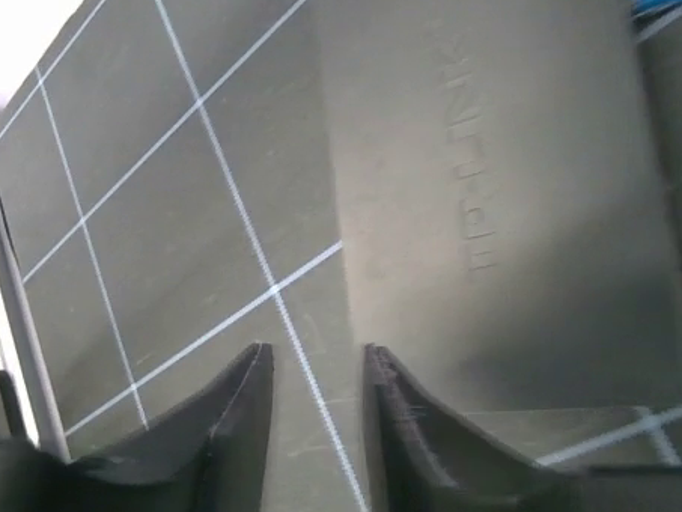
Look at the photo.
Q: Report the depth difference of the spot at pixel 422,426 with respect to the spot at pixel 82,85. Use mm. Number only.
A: -258
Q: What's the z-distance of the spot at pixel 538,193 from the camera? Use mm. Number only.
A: 173
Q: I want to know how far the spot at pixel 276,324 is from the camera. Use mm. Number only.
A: 256
